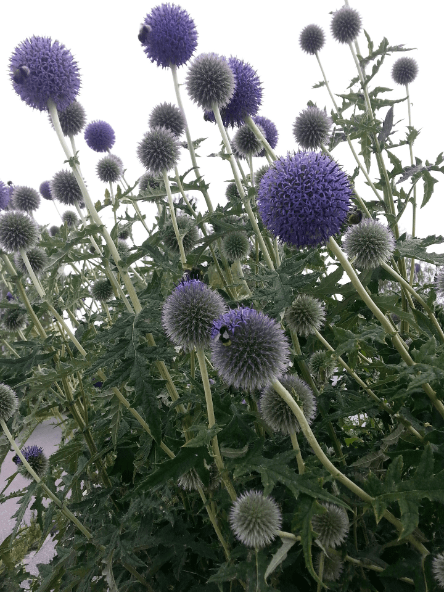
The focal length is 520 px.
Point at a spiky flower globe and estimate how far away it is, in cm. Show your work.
Position in the image: (304, 198)
Edges: (287, 242), (320, 153)
Size in the image = sqrt((320 - 287)^2 + (242 - 153)^2) = 95 px
Real size ≈ 5.3 cm
Depth = focal length * real size / size in the image = 520 * 5.3 / 95 = 29.0 cm
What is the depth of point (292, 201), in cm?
28.8
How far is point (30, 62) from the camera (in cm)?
38.9
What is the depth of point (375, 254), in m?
0.358
